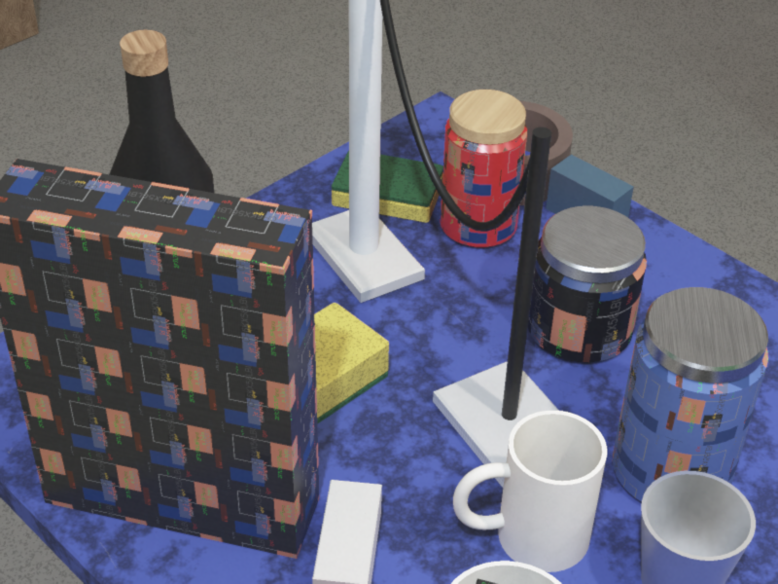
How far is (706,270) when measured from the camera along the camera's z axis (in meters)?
1.178

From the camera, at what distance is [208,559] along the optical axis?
3.074ft

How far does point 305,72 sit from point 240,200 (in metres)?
1.791

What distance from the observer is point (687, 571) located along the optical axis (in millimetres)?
866

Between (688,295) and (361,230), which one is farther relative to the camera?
(361,230)

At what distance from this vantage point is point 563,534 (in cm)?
90.7

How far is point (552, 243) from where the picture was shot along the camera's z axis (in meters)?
1.042

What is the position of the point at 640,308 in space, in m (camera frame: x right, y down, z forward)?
(0.215, 0.014, 1.140)

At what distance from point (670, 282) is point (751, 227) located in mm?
1128

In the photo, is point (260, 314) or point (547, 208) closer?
point (260, 314)

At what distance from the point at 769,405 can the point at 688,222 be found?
1.212 m

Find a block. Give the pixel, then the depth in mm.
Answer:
(586, 188), 1187 mm

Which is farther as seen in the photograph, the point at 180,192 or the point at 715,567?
the point at 715,567

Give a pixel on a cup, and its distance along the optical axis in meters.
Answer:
(693,529), 0.929 meters

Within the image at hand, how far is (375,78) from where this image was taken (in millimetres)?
1044

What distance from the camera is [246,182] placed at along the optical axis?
90.30 inches

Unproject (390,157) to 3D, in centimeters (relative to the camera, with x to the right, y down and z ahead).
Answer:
(0.1, -12.7, 125.2)

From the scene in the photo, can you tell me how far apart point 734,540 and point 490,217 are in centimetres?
38.2

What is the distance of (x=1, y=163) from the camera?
2.322m
